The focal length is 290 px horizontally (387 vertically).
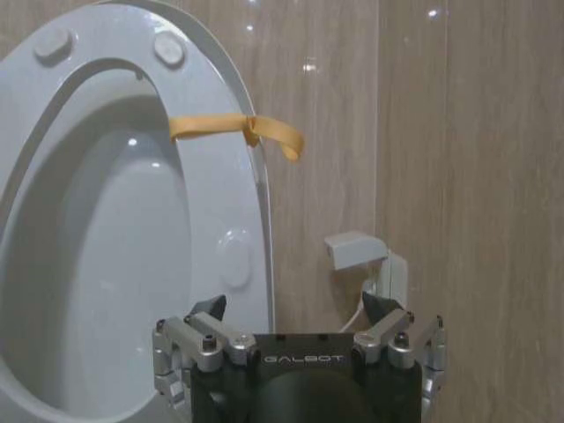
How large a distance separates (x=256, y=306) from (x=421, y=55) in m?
0.501

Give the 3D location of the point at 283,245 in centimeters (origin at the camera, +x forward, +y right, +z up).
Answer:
(64.3, -0.3, -5.3)

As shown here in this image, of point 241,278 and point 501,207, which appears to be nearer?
point 241,278

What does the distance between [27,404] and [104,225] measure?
0.163m

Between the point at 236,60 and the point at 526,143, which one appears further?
the point at 236,60

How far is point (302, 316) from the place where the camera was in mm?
637

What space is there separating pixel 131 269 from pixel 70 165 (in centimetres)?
11.9

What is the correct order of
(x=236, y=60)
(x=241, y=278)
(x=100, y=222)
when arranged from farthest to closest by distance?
(x=236, y=60), (x=100, y=222), (x=241, y=278)

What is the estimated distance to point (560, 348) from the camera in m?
0.303

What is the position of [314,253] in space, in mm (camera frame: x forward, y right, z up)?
(643, 67, -67)

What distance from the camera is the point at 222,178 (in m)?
0.322

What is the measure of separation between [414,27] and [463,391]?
0.516 meters

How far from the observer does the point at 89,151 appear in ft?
1.169

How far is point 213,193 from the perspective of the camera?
1.036ft

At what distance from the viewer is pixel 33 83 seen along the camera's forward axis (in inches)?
12.60

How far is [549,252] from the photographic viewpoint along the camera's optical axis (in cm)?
31.4

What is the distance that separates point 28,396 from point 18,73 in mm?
263

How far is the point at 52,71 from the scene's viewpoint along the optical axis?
32.5 cm

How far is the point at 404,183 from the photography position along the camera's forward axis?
0.621 metres

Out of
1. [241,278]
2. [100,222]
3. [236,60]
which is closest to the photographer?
[241,278]

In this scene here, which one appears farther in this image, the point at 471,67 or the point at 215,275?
the point at 471,67

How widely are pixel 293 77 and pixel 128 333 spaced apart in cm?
51.8

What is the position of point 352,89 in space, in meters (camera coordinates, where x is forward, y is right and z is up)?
(0.673, 0.163, 0.222)
